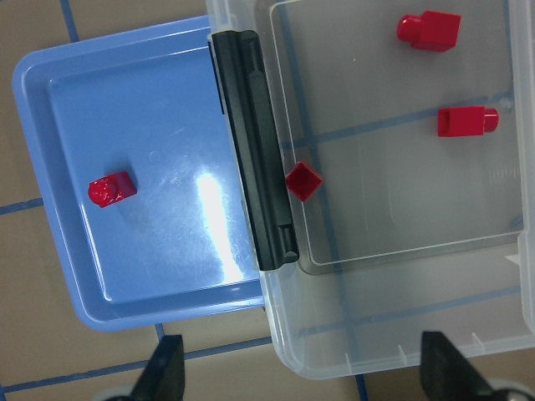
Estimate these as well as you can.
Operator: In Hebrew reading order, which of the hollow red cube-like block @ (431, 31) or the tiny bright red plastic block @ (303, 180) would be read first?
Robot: The hollow red cube-like block.
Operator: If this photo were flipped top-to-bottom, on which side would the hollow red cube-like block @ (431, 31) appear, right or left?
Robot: Right.
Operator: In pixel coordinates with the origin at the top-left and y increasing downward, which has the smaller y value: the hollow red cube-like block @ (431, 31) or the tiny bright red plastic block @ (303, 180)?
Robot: The hollow red cube-like block.
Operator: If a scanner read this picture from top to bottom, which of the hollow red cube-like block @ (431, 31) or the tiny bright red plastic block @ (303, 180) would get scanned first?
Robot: The hollow red cube-like block.
